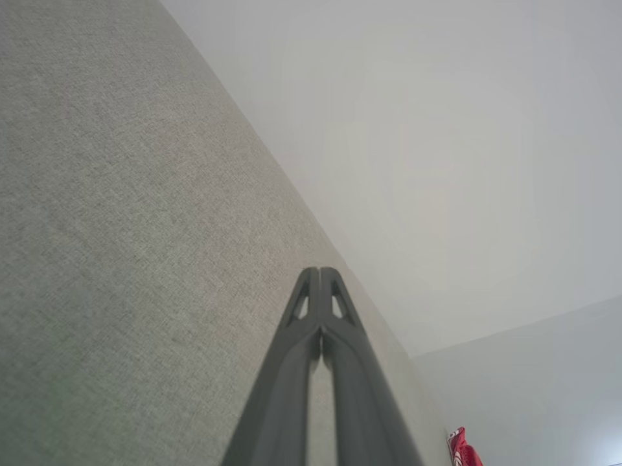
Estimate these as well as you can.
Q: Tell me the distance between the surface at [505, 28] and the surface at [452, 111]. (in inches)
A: 5.3 inches
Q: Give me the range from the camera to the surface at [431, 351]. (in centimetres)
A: It's roughly 85.7 centimetres from the lens.
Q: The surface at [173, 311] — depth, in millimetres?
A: I'd estimate 193 millimetres.
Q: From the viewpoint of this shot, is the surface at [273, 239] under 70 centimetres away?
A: Yes
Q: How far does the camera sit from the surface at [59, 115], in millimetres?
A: The camera is 182 millimetres from the surface at [59, 115].
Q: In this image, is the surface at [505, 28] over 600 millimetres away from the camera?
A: No
